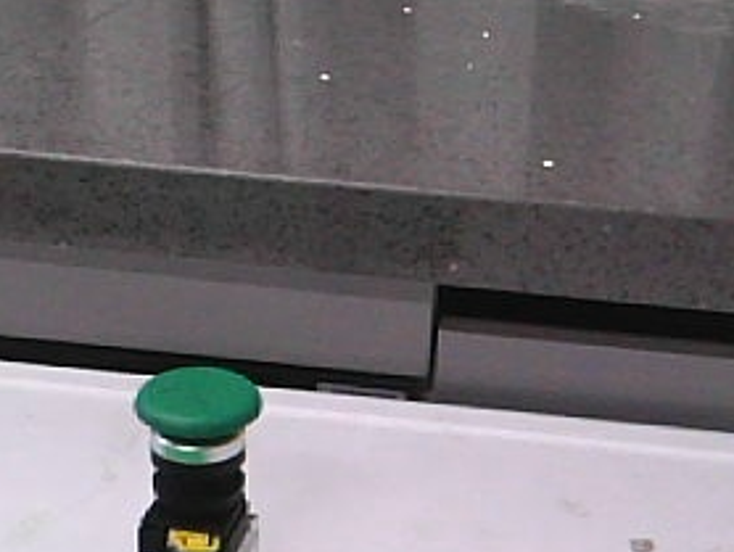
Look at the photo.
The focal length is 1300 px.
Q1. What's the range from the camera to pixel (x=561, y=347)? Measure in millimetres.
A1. 543 mm, roughly.

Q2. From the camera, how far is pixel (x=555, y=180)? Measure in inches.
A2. It's 20.9 in away.

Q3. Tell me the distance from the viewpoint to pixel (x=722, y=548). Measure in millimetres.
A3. About 462 mm from the camera.

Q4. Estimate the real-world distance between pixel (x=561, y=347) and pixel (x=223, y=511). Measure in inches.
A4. That's roughly 7.9 in.

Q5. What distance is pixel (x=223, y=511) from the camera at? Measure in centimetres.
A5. Close to 39.3 cm.

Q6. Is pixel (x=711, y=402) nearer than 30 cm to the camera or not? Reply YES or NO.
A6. NO.

